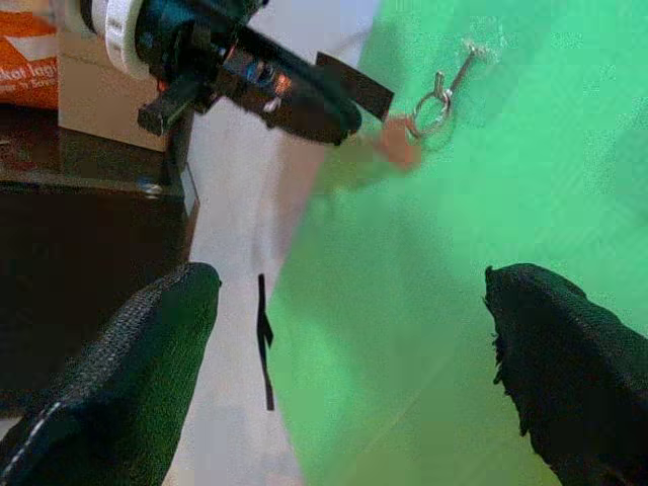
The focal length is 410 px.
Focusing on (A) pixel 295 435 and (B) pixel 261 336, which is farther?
(B) pixel 261 336

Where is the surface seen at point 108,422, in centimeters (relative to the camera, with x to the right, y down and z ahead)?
(-2.9, 2.5, 5.6)

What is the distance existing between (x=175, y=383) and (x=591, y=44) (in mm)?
162

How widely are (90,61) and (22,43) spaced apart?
113mm

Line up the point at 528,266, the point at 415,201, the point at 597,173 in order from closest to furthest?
the point at 528,266, the point at 597,173, the point at 415,201

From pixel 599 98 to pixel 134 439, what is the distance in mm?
159

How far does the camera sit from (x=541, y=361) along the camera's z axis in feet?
0.261

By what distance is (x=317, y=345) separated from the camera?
0.949 feet

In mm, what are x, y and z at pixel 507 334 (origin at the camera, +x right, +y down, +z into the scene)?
(42, 22, 93)

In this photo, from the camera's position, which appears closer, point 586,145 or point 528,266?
point 528,266

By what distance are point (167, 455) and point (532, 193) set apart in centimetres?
14.4

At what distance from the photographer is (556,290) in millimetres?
80

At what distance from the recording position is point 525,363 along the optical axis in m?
0.085

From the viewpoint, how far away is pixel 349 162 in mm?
264

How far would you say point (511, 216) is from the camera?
16.0 cm

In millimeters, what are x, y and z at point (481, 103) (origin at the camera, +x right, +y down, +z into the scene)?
(69, -58, 176)

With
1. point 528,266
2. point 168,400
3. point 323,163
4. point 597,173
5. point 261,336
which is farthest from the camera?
point 261,336

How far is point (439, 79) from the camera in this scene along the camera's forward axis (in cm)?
19.8

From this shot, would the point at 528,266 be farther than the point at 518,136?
No

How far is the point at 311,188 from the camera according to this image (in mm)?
310

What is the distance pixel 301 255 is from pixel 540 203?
197 millimetres

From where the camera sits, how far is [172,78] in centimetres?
21.0
